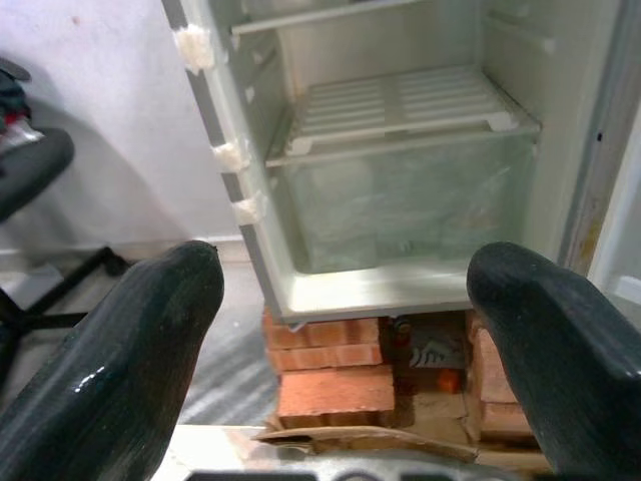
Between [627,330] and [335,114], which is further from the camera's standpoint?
[335,114]

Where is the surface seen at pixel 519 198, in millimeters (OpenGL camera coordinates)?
(301, 62, -615)

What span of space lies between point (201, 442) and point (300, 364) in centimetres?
24.1

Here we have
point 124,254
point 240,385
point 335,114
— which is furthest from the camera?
point 124,254

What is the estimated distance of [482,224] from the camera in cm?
65.1

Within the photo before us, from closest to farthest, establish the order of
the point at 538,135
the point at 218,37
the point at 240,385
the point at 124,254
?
the point at 218,37, the point at 538,135, the point at 240,385, the point at 124,254

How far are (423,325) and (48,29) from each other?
1017 mm

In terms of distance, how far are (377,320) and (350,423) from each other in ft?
0.630

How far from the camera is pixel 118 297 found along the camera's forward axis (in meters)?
0.068

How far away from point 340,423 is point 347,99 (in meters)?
0.559

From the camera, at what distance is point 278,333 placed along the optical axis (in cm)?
71.8

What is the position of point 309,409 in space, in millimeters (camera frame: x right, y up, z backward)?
(-21, -300, -717)

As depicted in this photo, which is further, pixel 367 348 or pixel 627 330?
pixel 367 348

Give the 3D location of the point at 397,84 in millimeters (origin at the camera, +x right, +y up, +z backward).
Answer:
(129, 265, -694)

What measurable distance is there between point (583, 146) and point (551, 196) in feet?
0.326

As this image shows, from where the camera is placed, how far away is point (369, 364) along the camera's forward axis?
75.8 centimetres

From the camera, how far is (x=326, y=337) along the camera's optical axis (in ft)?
2.368

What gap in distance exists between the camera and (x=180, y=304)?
76mm

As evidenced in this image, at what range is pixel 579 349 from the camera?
0.063m

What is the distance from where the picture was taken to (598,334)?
0.061 m

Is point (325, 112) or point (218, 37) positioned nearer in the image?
point (218, 37)

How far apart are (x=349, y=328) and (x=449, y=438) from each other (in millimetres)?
255

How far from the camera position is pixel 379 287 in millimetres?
672
